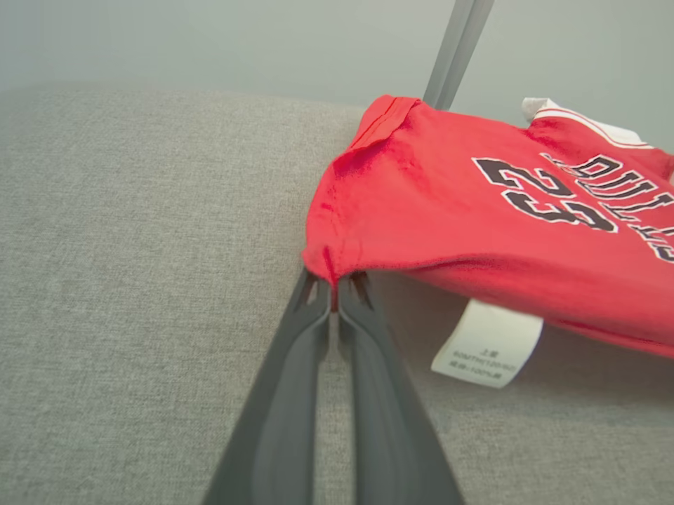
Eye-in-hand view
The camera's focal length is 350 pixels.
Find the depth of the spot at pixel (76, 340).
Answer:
15.1 cm
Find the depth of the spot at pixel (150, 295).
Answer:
17.0 cm
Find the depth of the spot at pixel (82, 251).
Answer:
18.1 cm
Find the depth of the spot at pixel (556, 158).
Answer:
33.4 cm
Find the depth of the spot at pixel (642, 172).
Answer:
29.9 cm
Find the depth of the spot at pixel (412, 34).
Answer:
57.4 cm
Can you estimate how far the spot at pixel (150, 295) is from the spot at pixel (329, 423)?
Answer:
10.7 cm
